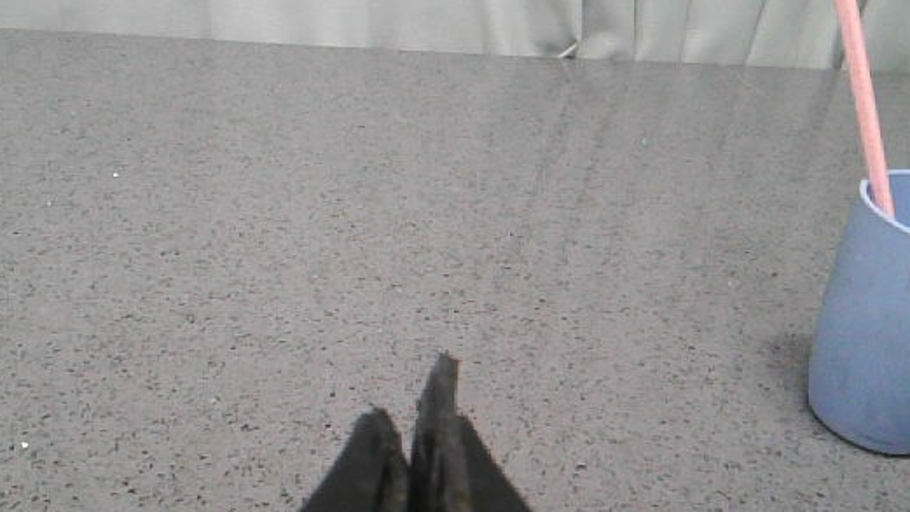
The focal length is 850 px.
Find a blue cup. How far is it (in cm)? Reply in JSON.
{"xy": [896, 346], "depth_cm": 33.8}
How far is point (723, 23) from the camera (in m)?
0.83
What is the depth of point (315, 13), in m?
0.77
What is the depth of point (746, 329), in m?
0.45
